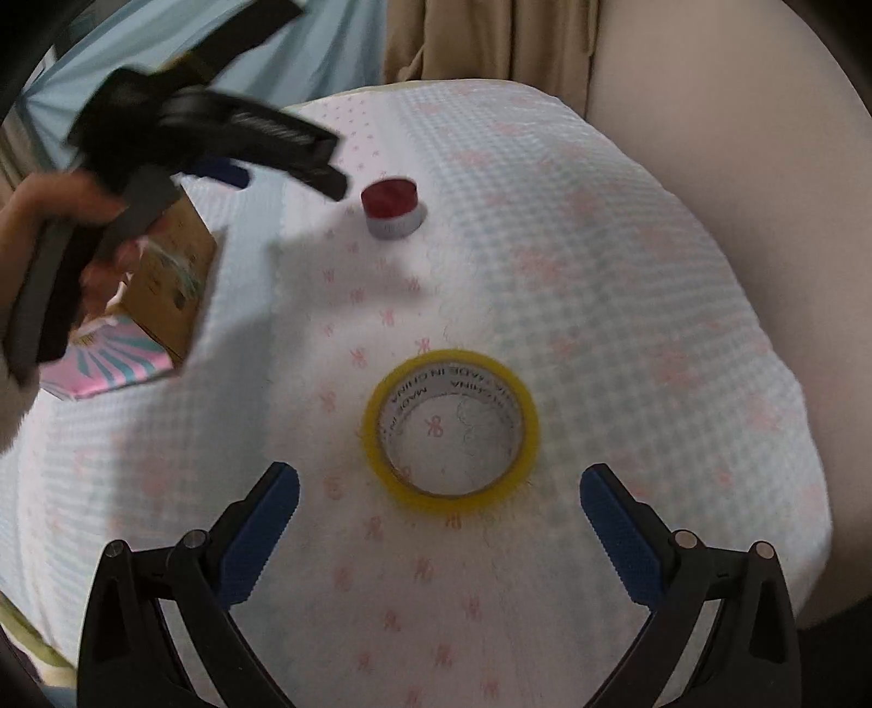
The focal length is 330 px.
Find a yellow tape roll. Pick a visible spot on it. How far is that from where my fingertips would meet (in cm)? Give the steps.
Where the fingertips would meet: pixel (441, 460), depth ≈ 12.9 cm
Yellow tape roll: pixel (453, 422), depth ≈ 20.9 cm
Ahead = object depth - fingertip depth = 20.9 - 12.9 = 8.0 cm
Right of the fingertips ≈ 0.8 cm
Down from the fingertips ≈ -0.2 cm
Total distance = √(ahead² + right² + down²) = √(8.0² + 0.8² + (-0.2)²) = 8.0 cm
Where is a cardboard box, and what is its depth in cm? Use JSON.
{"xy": [169, 273], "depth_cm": 23.1}
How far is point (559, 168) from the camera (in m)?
0.34
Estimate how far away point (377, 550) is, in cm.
17.3
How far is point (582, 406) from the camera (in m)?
0.21
